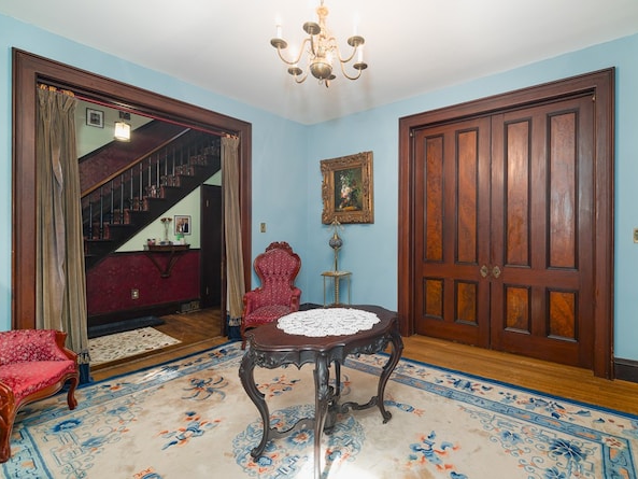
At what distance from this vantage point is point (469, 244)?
3826 mm

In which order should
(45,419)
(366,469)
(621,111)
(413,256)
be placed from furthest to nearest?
(413,256)
(621,111)
(45,419)
(366,469)

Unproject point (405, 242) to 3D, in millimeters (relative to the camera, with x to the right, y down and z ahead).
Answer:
(1037, 39, 4157)

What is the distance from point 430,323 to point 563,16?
313 centimetres

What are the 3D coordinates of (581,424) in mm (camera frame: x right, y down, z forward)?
(1694, 1193, 2214)

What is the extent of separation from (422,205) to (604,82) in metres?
1.95

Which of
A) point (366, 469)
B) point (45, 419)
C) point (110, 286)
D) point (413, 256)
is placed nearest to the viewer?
point (366, 469)

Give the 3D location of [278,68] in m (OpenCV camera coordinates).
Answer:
(-0.40, -1.68, 3.41)

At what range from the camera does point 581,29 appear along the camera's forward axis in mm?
2736

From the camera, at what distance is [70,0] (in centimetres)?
244

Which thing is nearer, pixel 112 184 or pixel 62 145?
pixel 62 145

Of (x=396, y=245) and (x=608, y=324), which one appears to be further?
(x=396, y=245)

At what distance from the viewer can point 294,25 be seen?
8.87ft

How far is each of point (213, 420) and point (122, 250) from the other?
373 centimetres

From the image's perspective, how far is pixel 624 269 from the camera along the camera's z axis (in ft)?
9.45

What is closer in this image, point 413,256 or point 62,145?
point 62,145

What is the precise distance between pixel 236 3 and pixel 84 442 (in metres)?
3.00

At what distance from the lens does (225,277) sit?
4255 mm

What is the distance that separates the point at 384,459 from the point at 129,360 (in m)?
2.78

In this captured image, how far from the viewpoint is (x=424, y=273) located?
4.18 metres

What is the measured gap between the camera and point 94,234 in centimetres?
509

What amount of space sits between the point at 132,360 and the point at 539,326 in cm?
406

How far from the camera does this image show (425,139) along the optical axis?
4.13 m
